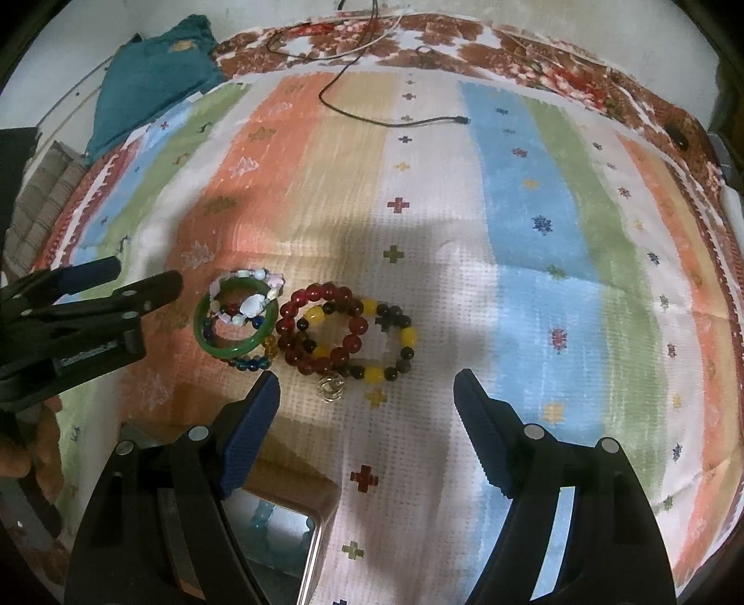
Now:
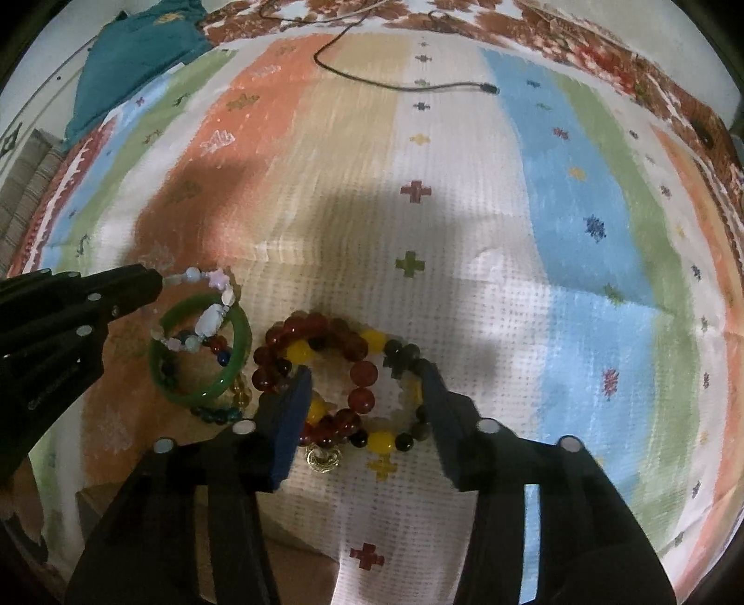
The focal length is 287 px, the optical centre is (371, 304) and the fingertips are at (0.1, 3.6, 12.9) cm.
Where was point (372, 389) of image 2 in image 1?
[362, 336]
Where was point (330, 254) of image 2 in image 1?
[336, 249]
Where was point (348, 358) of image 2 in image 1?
[349, 314]
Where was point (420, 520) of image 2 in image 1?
[406, 442]
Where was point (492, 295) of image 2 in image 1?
[452, 273]
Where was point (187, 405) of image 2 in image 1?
[224, 359]
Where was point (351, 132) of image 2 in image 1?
[350, 162]
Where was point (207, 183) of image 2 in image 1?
[238, 199]
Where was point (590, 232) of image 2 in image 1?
[538, 228]
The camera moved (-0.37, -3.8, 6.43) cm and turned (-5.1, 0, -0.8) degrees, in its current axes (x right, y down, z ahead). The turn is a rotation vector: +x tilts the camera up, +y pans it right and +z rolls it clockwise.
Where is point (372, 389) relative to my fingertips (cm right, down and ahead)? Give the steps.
Match in image 1: (362, 336)
Lens distortion: small
Without the rotation = (362, 336) rotated by (5.1, 0, 0.8) degrees = (362, 310)
Parallax in y = 310 - 389 = -79 px
Pixels from centre = 310 - 304 = 6 px
Depth = (focal length * move down - pixels from centre * move ahead) / parallax = (287 * (-3.8) - 6 * 6.43) / (-79) = (-1090.6 - 38.58) / (-79) = -1129.18 / (-79) = 14.3 cm
Right of the camera = (x - centre x) * depth / focal length = (372 - 371) * 14.3 / 287 = 0.0 cm
Down from the camera = (y - centre y) * depth / focal length = (389 - 304) * 14.3 / 287 = 4.2 cm
From the fingertips = (right, down, depth) - fingertips = (0.0, 4.2, 14.3) - (0.1, 3.6, 12.9) = (-0.1, 0.6, 1.4) cm
Would the fingertips close on that exact spot? maybe
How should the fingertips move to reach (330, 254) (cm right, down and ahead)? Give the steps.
Match in image 1: (336, 249)
Lens distortion: small
Without the rotation = (336, 249) rotated by (5.1, 0, 0.8) degrees = (336, 221)
Parallax in y = 221 - 254 = -33 px
Pixels from centre = 221 - 304 = -83 px
Depth = (focal length * move down - pixels from centre * move ahead) / parallax = (287 * (-3.8) - (-83) * 6.43) / (-33) = (-1090.6 - (-533.69)) / (-33) = -556.91 / (-33) = 16.9 cm
Right of the camera = (x - centre x) * depth / focal length = (330 - 371) * 16.9 / 287 = -2.4 cm
Down from the camera = (y - centre y) * depth / focal length = (254 - 304) * 16.9 / 287 = -2.9 cm
From the fingertips = (right, down, depth) - fingertips = (-2.4, -2.9, 16.9) - (0.1, 3.6, 12.9) = (-2.5, -6.5, 4.0) cm
Would the fingertips close on that exact spot? no
